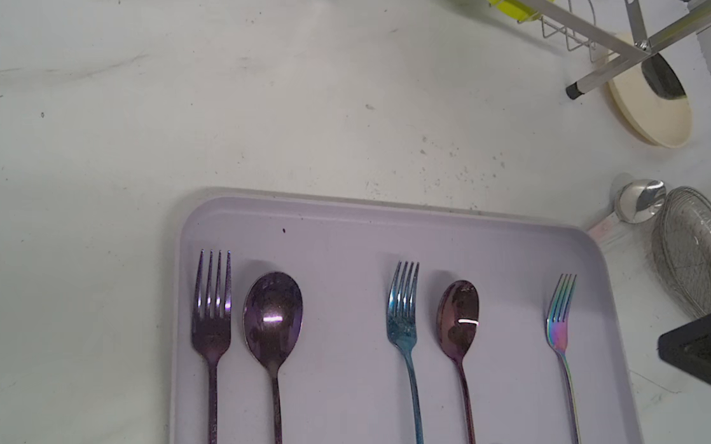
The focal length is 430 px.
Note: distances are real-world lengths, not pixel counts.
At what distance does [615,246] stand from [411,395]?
0.301m

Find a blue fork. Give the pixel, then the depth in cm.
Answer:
(403, 319), 32.2 cm

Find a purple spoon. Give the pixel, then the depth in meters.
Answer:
(272, 313), 0.255 meters

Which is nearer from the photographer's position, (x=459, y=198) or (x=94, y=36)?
(x=94, y=36)

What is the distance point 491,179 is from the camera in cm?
42.7

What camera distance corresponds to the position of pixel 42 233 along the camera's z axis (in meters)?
0.213

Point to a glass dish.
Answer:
[696, 260]

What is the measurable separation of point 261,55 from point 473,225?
0.223 metres

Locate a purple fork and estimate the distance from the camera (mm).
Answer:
[212, 319], 246 mm

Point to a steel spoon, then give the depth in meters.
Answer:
(639, 201), 0.528 meters

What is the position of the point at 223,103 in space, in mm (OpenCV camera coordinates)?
(-97, -81, 299)

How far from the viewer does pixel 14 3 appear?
0.238 m

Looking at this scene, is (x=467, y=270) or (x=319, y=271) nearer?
(x=319, y=271)

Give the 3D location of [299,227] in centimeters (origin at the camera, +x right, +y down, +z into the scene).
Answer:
(-4.2, 0.4, 30.3)

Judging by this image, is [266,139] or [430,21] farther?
[430,21]

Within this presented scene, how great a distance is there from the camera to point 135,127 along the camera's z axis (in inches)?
10.18

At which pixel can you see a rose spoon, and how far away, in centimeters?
(458,316), 33.1 centimeters

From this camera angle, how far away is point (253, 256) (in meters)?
0.278

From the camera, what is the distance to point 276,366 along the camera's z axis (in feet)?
0.841

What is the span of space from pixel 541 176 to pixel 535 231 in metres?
0.063

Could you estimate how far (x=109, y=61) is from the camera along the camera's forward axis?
261 mm

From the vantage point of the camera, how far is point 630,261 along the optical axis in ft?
1.650

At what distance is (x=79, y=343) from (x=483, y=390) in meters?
0.285
